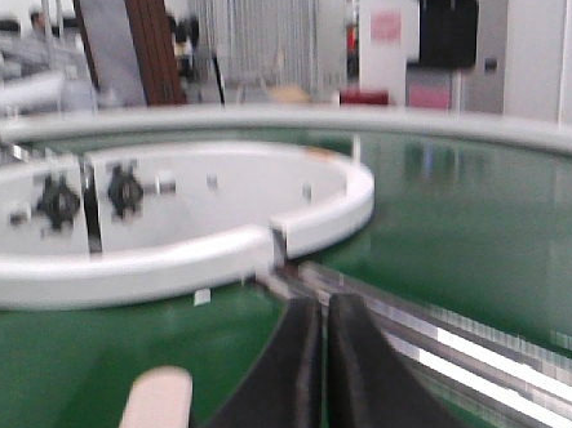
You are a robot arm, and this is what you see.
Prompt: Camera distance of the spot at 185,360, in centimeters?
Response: 54 centimeters or so.

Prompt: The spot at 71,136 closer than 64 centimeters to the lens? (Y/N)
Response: N

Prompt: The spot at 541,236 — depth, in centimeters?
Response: It's about 78 centimeters away.

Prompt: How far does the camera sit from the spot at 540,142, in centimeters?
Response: Roughly 129 centimeters.

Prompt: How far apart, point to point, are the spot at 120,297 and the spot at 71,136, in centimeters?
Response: Just about 104 centimeters.

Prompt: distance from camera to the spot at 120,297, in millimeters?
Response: I'd estimate 631 millimeters.

